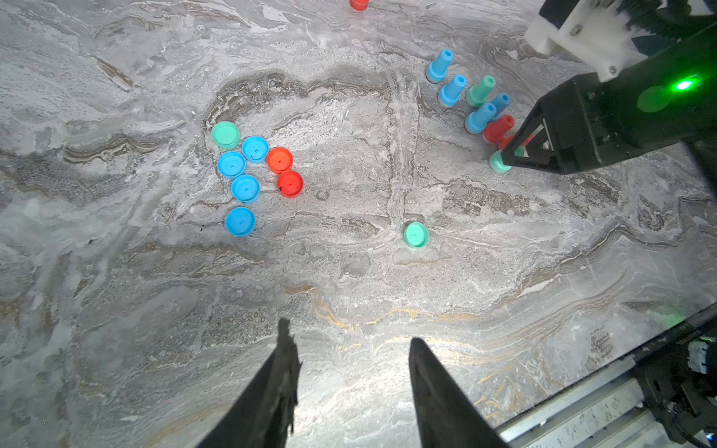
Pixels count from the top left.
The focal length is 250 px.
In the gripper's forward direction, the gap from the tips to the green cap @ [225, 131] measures 203 millimetres.
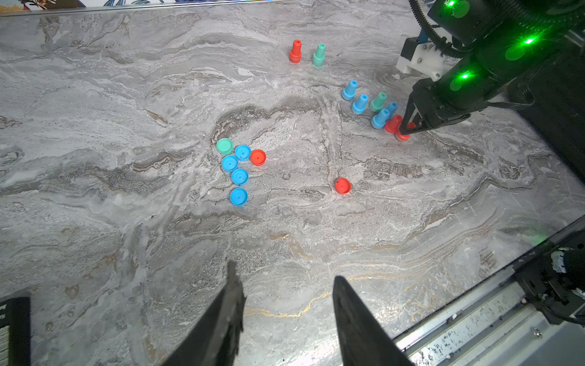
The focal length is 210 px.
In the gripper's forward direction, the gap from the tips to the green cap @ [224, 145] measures 264 millimetres.
